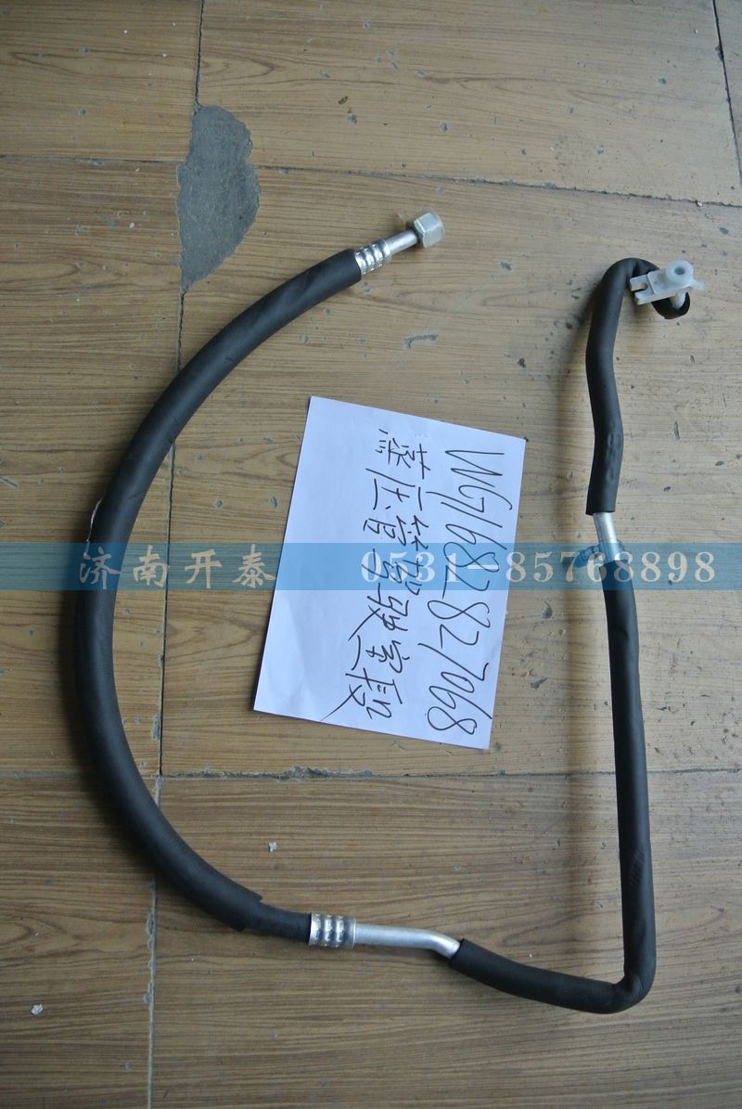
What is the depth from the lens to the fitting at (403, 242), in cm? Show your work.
Edges: (358, 268), (442, 222)
Real size parallel to the image plane ≈ 9.3 cm
Size in pixels = √((442 − 358)² + (268 − 222)²) = 96 px
Focal length ≈ 890 px
Depth = focal length × real size ÷ size in pixels = 890 × 9.3 ÷ 96 = 86.2 cm
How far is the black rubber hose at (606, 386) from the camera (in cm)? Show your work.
Edges: (668, 296), (587, 514)
Real size parallel to the image plane ≈ 22.4 cm
Size in pixels = √((668 − 587)² + (514 − 296)²) = 233 px
Depth = focal length × real size ÷ size in pixels = 890 × 22.4 ÷ 233 = 85.6 cm
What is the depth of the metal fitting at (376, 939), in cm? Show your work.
Edges: (309, 930), (460, 943)
Real size parallel to the image plane ≈ 12.3 cm
Size in pixels = √((460 − 309)² + (943 − 930)²) = 152 px
Depth = focal length × real size ÷ size in pixels = 890 × 12.3 ÷ 152 = 72.0 cm
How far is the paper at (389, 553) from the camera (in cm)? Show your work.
Edges: (427, 419), (369, 732)
Real size parallel to the image plane ≈ 29.1 cm
Size in pixels = √((427 − 369)² + (732 − 419)²) = 318 px
Depth = focal length × real size ÷ size in pixels = 890 × 29.1 ÷ 318 = 81.4 cm
